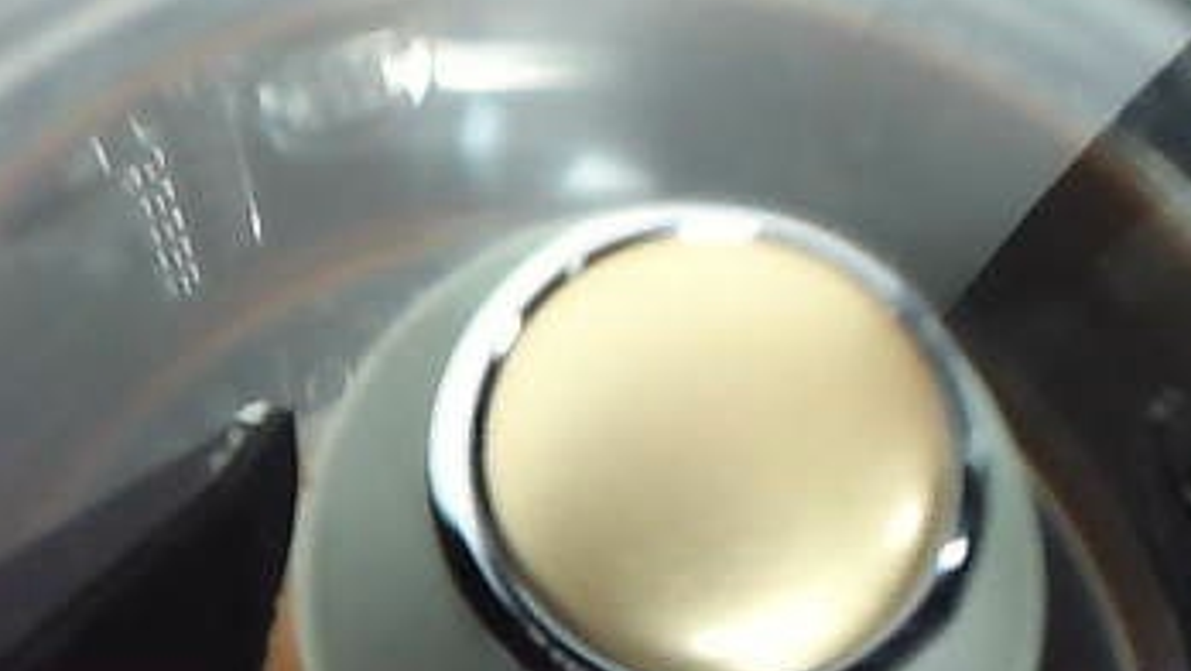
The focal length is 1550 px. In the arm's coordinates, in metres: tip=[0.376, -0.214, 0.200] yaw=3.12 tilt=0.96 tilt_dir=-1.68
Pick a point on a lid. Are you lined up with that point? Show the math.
Lid: at (124, 172)
Going straight down, the gripper lands at: (723, 453)
Gap right in the image ~ -0.073 m
Gap up in the image ~ 0.062 m
Image right, in the arm's axes = (cos(yaw), sin(yaw)) = (cos(3.12), sin(3.12)) = (-1.000, 0.022)
Image up, in the arm's axes = (-sin(yaw), cos(yaw)) = (-0.022, -1.000)
Move = gap right * image right + gap up * image up = -0.073 * (-1.000, 0.022) + 0.062 * (-0.022, -1.000) = (0.072, -0.064) m
New position = tip + move = (0.376, -0.214) + (0.072, -0.064) = (0.448, -0.278) m
Length of the move = sqrt(0.072**2 + (-0.064)**2) = 0.096 m
Lined up (within 0.02 m)? 0.096 >= 0.02, so no
